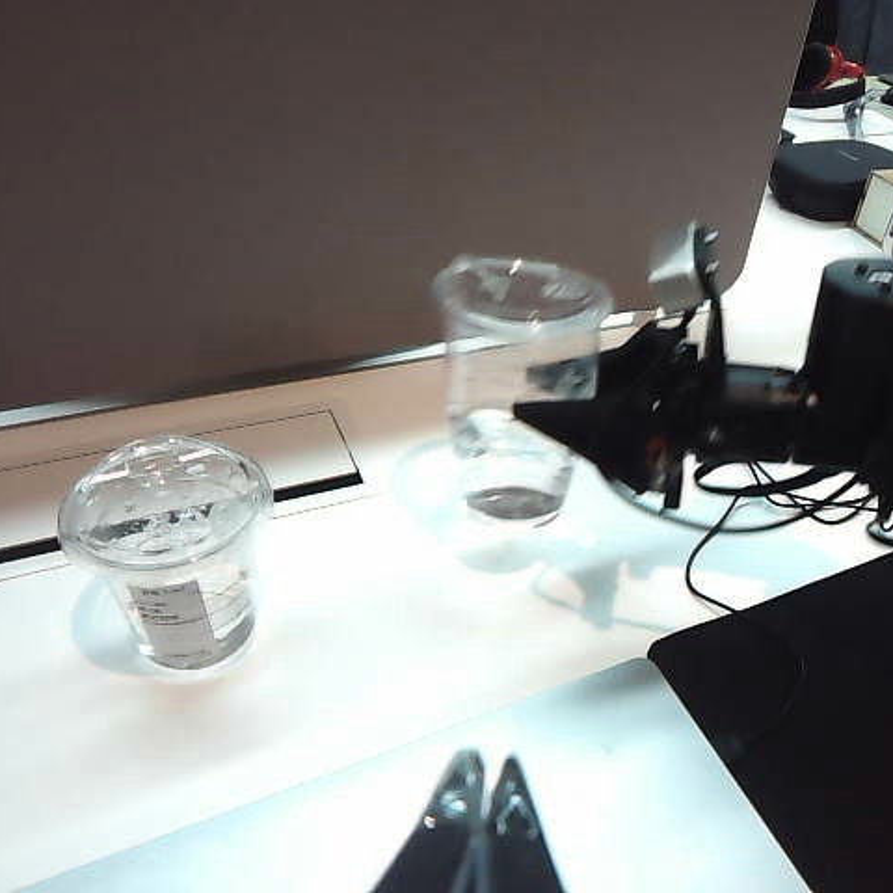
| axial distance tip to the laptop located at (594, 784) (centimetres) | 22.4 |
| forward reach from the gripper tips to the coffee cup located at (516, 391) (centimetres) | 34.7 |
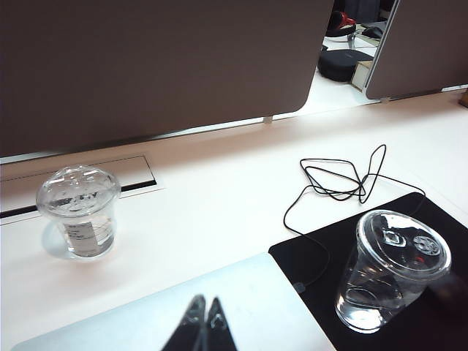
| axial distance tip to the coffee cup located at (391, 271) (centimetres) | 17.8 |
| forward reach from the gripper tips to the laptop located at (241, 303) (centimetres) | 22.6 |
